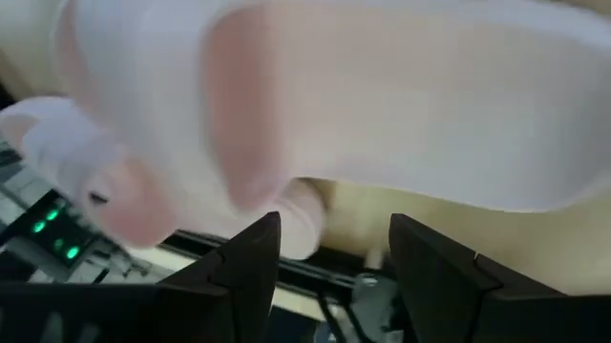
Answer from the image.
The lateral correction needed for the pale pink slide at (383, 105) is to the right.
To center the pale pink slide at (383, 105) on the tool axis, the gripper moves 1.0 in to the right and 1.4 in up.
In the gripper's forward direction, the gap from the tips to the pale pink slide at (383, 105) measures 2.1 in.
